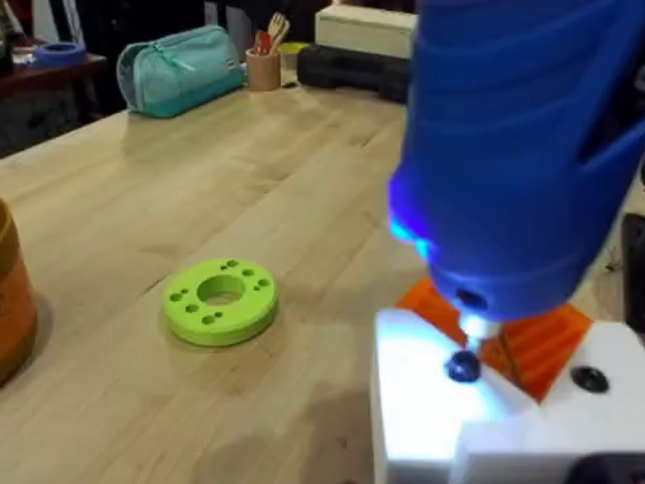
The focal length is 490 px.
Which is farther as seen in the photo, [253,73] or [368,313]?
[253,73]

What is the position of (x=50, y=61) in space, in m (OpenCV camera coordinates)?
(-0.681, -0.454, 1.280)

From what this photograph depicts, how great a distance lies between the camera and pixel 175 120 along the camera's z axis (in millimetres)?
733

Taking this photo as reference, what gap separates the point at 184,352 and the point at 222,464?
0.097 meters

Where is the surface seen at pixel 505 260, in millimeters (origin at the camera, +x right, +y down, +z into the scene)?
(39, 4, 102)

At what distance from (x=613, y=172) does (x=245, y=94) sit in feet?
2.656

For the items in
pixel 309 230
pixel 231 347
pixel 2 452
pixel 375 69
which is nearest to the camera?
pixel 2 452

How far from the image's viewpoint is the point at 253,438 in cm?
31.1

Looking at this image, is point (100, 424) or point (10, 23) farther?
point (10, 23)

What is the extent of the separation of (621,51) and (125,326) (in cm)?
38.3

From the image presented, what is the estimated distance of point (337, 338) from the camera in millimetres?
384

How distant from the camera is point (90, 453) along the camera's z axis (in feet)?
0.991

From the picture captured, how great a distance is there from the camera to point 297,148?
2.201ft

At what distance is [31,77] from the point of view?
1.213 m

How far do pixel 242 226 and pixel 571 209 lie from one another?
0.438m

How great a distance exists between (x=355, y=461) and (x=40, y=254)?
34.2cm

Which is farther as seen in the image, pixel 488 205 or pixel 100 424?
pixel 100 424

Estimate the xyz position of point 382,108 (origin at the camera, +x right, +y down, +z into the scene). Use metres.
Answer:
(0.101, -0.223, 0.814)

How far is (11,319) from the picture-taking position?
331 millimetres

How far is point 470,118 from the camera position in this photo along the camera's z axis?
8.9 centimetres

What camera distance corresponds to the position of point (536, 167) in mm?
86

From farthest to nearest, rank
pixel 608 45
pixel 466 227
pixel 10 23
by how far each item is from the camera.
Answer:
pixel 10 23 > pixel 466 227 > pixel 608 45
